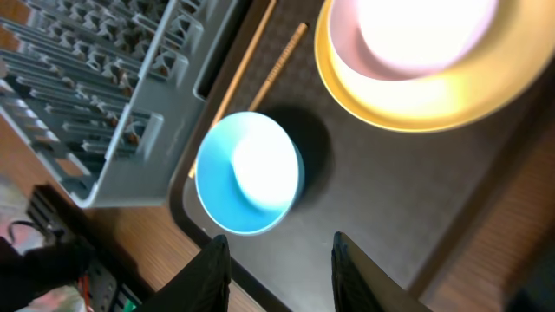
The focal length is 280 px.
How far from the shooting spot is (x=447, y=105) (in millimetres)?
234

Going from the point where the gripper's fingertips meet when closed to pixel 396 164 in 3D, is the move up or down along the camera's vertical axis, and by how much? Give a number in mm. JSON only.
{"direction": "up", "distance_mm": 26}

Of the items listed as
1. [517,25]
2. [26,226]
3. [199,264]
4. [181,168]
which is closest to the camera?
[199,264]

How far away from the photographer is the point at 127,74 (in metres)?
0.410

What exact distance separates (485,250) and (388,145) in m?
0.113

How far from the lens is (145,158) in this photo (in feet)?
1.079

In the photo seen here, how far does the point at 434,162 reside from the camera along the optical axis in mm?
244

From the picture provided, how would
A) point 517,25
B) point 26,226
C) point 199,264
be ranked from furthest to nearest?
point 26,226, point 517,25, point 199,264

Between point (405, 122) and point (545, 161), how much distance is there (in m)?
0.102

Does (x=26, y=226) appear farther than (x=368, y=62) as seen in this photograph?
Yes

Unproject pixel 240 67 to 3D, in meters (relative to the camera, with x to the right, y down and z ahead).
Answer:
(-0.041, -0.106, 0.339)

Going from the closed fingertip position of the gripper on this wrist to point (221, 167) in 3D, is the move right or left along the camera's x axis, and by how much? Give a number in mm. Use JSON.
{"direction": "left", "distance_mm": 60}

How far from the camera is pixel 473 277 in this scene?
0.226m

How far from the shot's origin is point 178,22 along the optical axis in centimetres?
29.1

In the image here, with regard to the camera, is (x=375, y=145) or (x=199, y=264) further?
(x=375, y=145)

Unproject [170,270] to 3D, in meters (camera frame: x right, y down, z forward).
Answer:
(-0.139, 0.155, 0.373)

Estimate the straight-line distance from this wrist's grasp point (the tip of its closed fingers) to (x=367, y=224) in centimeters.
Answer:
19.4

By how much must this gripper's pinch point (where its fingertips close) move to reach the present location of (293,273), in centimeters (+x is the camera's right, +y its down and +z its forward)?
(2.0, 9.0, 20.1)

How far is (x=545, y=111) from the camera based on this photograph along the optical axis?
0.696 ft

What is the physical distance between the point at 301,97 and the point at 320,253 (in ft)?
0.538

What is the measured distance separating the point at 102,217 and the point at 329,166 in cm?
37.7

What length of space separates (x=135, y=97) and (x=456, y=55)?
291 millimetres

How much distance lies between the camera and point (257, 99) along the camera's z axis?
0.328 metres

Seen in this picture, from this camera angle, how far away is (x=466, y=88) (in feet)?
0.748

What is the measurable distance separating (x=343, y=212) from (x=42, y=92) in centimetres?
48.0

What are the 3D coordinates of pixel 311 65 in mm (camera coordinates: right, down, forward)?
(39, -96, 302)
